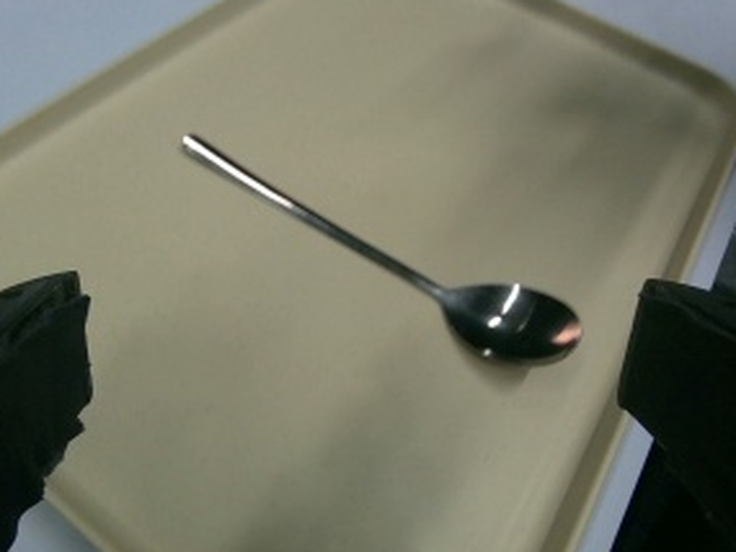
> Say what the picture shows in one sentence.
A shiny metal spoon lies on a beige tray between two dark gripper fingers.
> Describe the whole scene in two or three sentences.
A beige tray with a raised rim sits on a pale surface, holding a single polished metal spoon. The black fingers of a gripper come in from the left and right edges. Soft shadows fall across the tray.
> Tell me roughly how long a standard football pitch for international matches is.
It is roughly 100 to 110 metres long.
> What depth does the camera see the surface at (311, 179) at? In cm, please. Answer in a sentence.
The distance from the camera to the surface at (311, 179) comes out to 26 centimeters.
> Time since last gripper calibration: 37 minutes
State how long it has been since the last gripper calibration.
It has been 37 minutes since the last gripper calibration.
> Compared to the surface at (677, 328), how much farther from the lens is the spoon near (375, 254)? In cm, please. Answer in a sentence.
The distance from the camera to the spoon near (375, 254) minus the distance to the surface at (677, 328) comes out to 16 centimeters.
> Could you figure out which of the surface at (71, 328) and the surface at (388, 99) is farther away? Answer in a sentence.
Between the surface at (71, 328) and the surface at (388, 99), the more distant from the lens is the surface at (388, 99).
